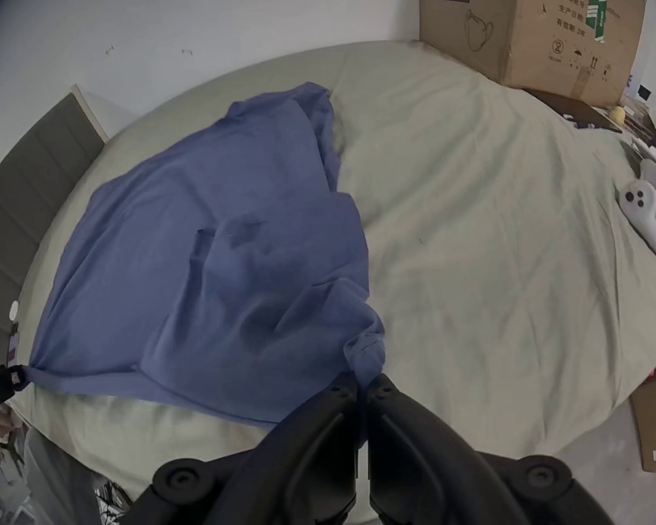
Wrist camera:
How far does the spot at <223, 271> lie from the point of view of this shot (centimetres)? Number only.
21.4
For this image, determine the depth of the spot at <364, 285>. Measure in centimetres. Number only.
18.9
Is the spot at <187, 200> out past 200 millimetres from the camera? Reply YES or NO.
YES
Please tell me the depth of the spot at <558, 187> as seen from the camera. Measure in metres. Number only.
0.210
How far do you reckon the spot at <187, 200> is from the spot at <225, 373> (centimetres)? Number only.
22.7
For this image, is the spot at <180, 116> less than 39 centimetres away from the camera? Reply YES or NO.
NO
